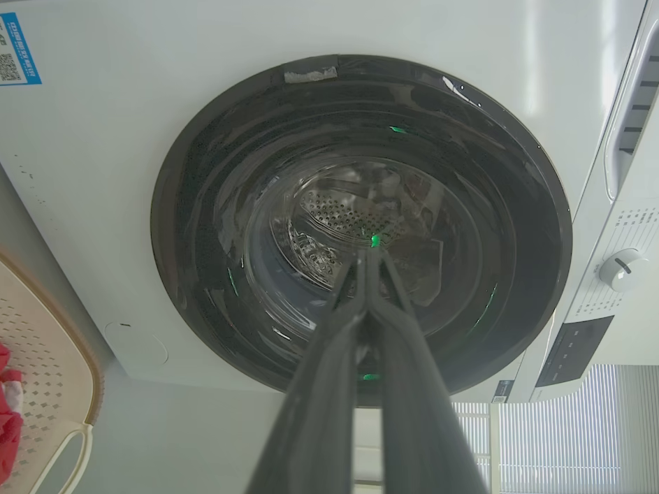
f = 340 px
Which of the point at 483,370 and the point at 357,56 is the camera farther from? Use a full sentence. Between the point at 483,370 and the point at 357,56, the one lying at greater depth is the point at 483,370.
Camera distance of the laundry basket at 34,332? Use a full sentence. From where the picture was taken, the laundry basket at 34,332 is about 41.8 centimetres away.
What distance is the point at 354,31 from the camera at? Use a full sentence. The camera is separated from the point at 354,31 by 30.8 centimetres.
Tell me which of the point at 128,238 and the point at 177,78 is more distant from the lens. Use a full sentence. Comparing the point at 177,78 and the point at 128,238, the more distant object is the point at 128,238.
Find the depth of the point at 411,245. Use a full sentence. The estimated depth of the point at 411,245 from the camera is 45.3 centimetres.
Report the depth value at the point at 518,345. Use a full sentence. The depth of the point at 518,345 is 42.4 centimetres.
